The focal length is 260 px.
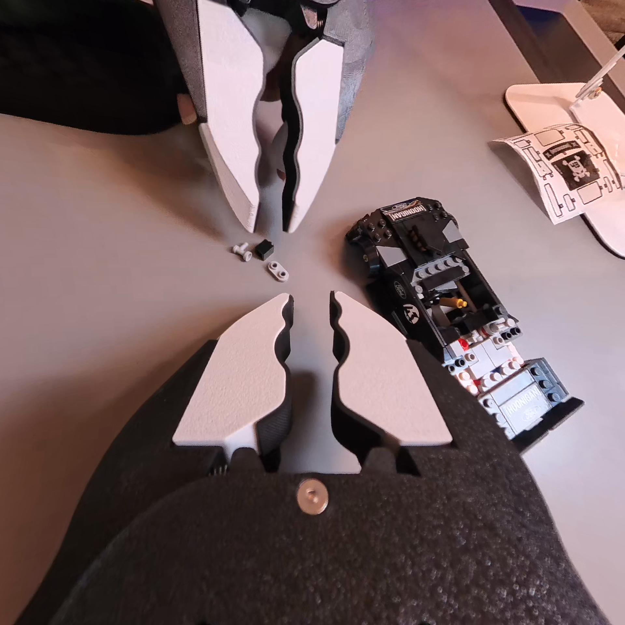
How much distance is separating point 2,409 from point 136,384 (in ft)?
0.187

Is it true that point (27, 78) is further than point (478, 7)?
No

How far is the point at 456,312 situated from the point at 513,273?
0.079 meters

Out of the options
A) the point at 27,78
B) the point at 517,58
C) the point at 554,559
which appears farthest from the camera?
the point at 517,58

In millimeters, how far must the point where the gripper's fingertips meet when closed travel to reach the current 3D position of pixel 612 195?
334

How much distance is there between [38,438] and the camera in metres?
0.124

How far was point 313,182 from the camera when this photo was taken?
15.2 centimetres

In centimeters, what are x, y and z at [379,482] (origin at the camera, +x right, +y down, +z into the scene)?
(1.3, 3.3, 5.1)

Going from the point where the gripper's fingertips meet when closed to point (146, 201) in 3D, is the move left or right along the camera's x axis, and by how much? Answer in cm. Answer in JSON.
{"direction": "left", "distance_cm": 11.0}

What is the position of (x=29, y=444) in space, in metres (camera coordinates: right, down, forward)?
(-0.133, 0.062, 0.123)

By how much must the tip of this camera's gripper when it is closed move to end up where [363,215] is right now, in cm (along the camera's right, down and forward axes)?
(4.0, -6.7, 5.9)

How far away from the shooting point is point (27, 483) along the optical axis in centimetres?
11.8

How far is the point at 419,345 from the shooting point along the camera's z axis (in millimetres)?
92

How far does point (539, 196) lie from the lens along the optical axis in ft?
0.815

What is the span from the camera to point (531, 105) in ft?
0.947

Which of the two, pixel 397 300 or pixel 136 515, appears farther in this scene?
pixel 397 300

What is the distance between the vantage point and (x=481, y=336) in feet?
0.530

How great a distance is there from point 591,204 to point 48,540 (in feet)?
1.465

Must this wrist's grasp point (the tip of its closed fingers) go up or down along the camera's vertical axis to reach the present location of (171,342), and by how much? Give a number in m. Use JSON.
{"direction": "down", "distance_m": 0.025}

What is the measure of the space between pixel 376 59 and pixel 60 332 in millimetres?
361

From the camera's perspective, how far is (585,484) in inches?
6.54

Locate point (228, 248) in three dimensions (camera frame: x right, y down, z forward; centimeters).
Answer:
(-5.6, -4.2, 17.4)

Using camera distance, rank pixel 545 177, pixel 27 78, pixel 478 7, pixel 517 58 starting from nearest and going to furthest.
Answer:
1. pixel 27 78
2. pixel 545 177
3. pixel 517 58
4. pixel 478 7

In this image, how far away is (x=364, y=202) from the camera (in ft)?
0.680

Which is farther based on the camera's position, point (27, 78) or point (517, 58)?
point (517, 58)

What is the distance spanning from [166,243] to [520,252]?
10.76 inches

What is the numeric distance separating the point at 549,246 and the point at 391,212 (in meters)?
0.166
